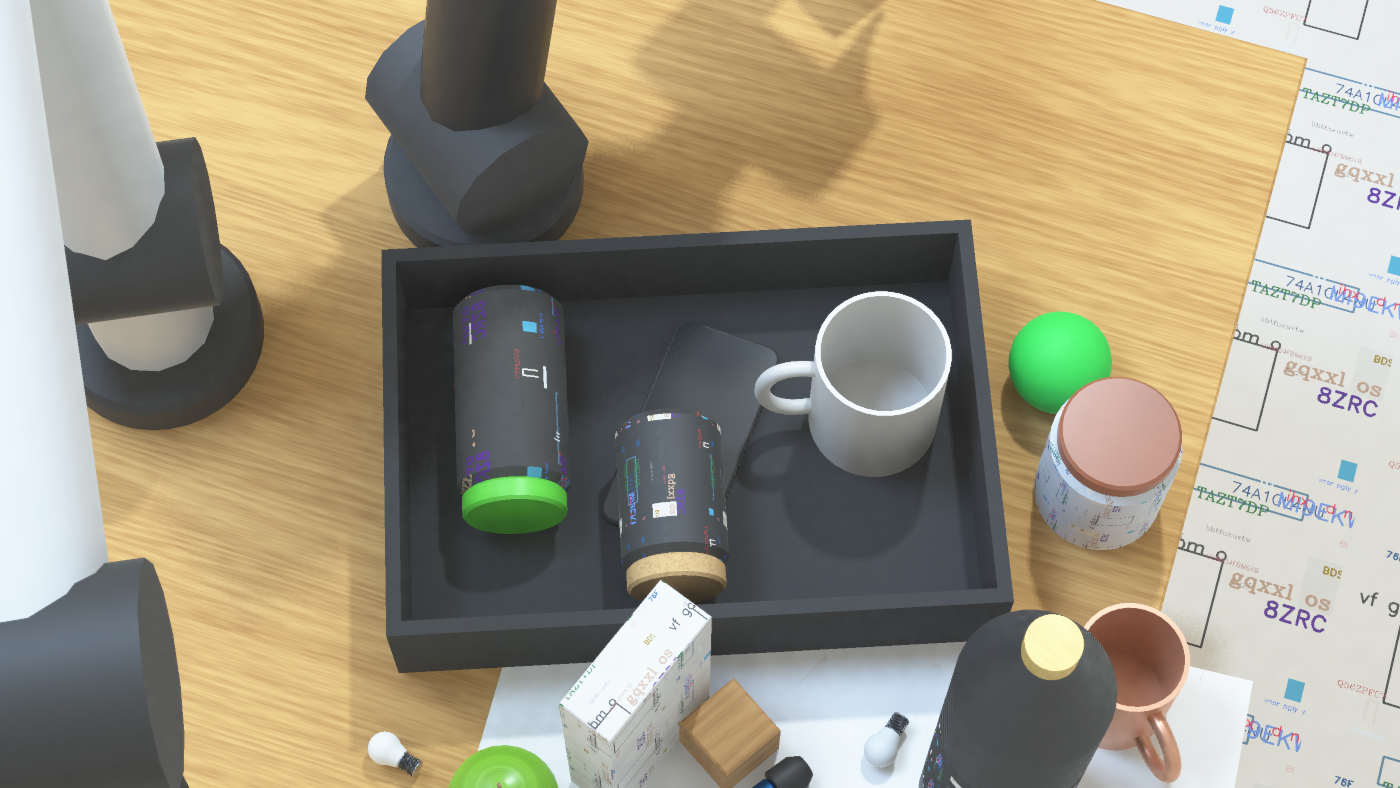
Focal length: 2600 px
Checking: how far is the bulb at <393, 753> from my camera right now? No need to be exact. 160cm.
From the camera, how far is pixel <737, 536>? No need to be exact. 167cm.
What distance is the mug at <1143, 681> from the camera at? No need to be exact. 163cm.
